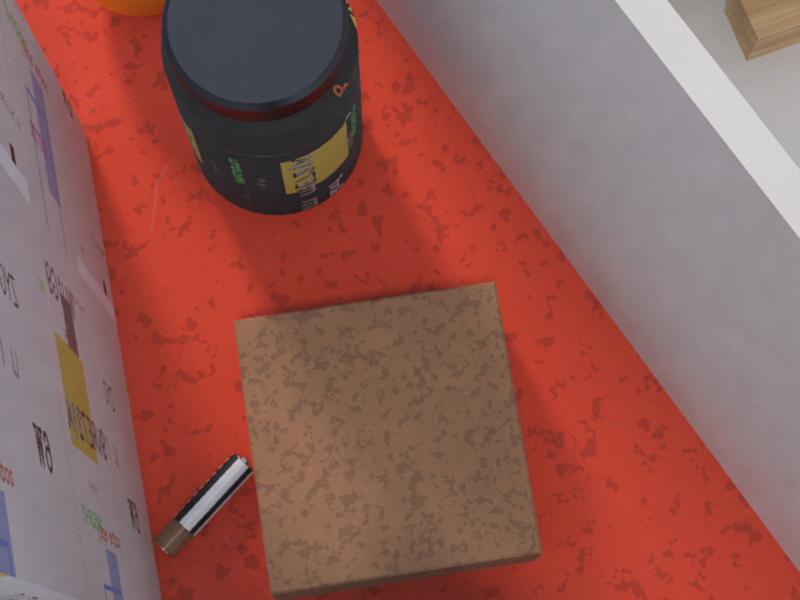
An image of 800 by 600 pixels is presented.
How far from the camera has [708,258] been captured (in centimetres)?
51.3

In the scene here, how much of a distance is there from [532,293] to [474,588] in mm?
116

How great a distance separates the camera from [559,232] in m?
0.652

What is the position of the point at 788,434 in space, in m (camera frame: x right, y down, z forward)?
(0.126, 0.043, 0.548)

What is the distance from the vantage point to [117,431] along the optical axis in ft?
1.966

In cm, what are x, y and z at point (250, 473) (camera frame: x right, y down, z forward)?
(-5.6, 6.5, 63.8)

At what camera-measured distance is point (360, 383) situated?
0.615 meters

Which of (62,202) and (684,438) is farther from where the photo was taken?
(684,438)

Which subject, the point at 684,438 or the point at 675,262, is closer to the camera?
the point at 675,262

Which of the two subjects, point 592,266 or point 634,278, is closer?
point 634,278

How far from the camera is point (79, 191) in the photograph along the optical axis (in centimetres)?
62.2

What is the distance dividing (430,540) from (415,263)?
0.118 metres

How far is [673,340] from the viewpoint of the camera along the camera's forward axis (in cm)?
60.1

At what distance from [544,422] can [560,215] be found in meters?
0.080

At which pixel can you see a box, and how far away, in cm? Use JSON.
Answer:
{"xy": [386, 441], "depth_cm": 61.0}

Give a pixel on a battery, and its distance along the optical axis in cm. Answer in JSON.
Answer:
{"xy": [203, 505], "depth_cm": 63.2}

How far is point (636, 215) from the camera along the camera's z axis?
0.552 metres

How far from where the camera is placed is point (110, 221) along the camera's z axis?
668 mm

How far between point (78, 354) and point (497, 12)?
0.175 m
